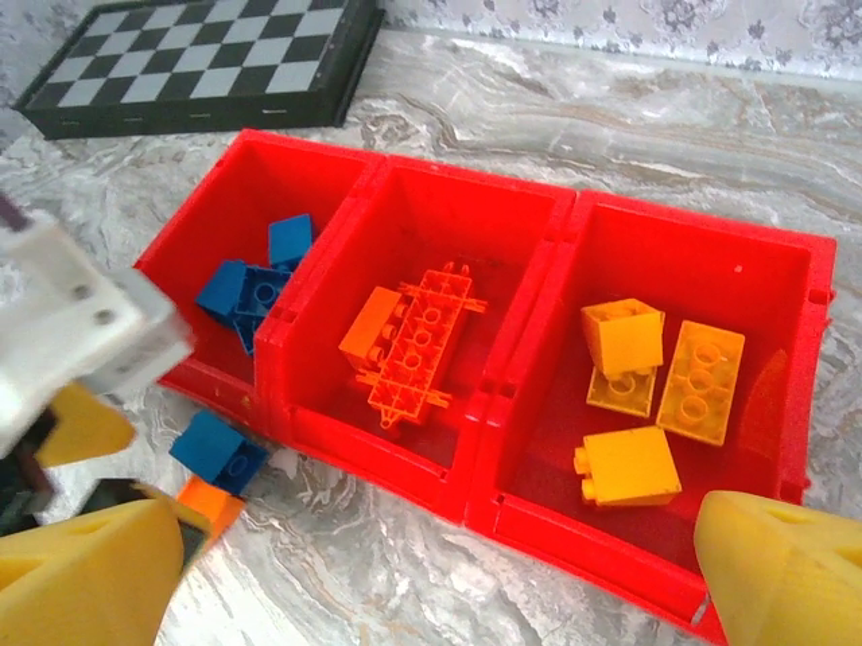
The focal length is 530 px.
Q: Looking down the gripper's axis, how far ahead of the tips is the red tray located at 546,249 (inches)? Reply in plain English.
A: The remaining forward travel before the fingers are even with the red tray located at 546,249 is 7 inches.
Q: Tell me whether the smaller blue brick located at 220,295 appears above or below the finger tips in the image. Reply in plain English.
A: In the image, the smaller blue brick located at 220,295 is above the finger tips.
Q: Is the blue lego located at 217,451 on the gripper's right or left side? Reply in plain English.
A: With the gripper as reference, the blue lego located at 217,451 sits to the left.
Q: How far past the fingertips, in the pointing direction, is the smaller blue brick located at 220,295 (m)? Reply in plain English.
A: Along where the gripper points, the separation between its tips and the smaller blue brick located at 220,295 is 0.26 meters.
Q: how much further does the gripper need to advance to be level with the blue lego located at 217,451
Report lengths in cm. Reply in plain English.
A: Only counting the approach direction, the blue lego located at 217,451 is forward of the fingertip plane by 17 centimeters.
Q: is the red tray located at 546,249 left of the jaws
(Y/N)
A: N
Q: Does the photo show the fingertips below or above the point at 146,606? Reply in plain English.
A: The fingertips appear above the point at 146,606 in the photo.
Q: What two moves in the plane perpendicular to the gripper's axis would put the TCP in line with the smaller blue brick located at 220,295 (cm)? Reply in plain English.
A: To line the gripper up with the smaller blue brick located at 220,295 in its own frame, it should move 15 centimeters left and 6 centimeters down.
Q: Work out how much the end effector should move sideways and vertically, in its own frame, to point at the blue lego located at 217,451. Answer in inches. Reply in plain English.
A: To line the gripper up with the blue lego located at 217,451 in its own frame, it should move 5 inches left and 5 inches down.
